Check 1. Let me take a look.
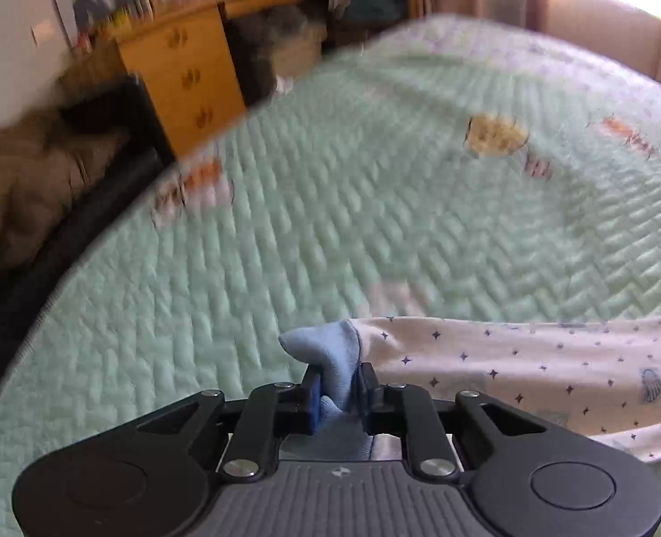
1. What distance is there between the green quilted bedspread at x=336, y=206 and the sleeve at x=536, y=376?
18.7 cm
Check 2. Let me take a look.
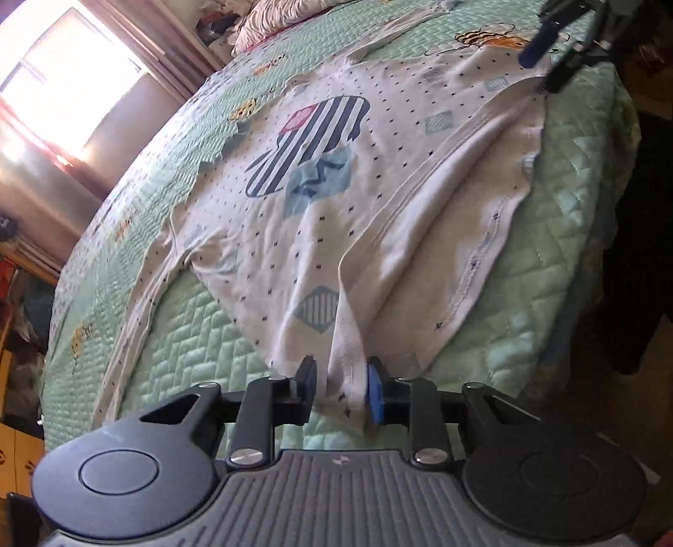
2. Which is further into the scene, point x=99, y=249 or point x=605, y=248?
Point x=99, y=249
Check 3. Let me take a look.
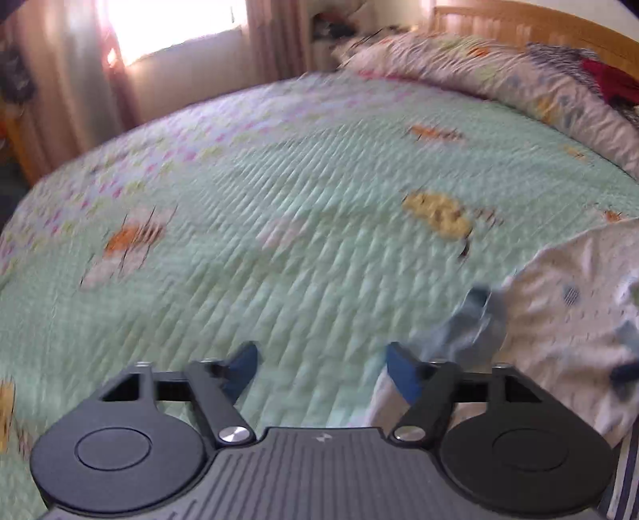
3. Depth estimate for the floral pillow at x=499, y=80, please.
68.2 cm
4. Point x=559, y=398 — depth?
16.0 cm
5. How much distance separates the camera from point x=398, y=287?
25.9 cm
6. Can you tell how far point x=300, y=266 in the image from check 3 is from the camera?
28.8 cm
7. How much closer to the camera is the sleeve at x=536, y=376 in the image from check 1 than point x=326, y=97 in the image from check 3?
69.7 cm
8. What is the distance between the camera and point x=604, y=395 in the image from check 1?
12.6 cm
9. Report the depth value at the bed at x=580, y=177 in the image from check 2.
15.1 cm
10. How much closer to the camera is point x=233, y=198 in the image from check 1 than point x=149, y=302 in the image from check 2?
4.8 cm
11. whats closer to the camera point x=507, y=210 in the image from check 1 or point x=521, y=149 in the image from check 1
Point x=507, y=210 in the image from check 1
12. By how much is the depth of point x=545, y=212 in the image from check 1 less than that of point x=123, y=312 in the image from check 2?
14.7 cm
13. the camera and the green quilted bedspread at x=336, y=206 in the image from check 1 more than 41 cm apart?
No
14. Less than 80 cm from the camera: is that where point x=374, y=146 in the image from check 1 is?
Yes
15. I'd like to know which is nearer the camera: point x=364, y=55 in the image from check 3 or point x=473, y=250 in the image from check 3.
Point x=473, y=250 in the image from check 3
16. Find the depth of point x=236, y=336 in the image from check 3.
23.5 cm
